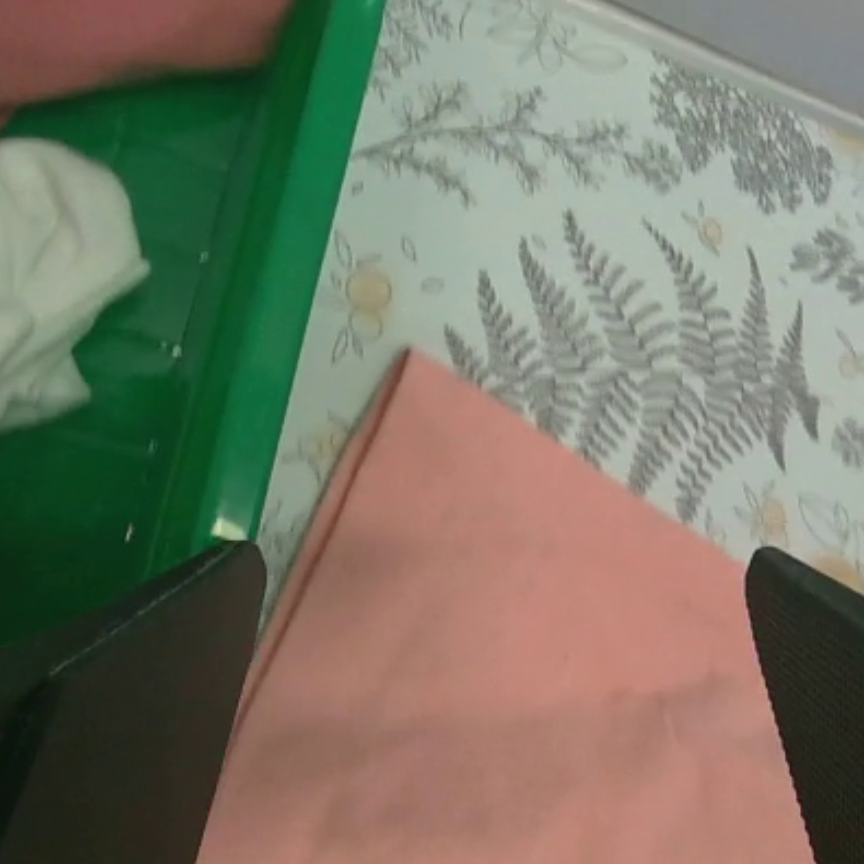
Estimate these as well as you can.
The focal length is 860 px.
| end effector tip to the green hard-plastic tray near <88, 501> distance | 11.5 cm |
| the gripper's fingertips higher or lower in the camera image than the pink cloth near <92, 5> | lower |
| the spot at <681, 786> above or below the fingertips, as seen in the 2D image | below |
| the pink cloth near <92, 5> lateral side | left |
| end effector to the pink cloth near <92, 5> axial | 11.4 cm |
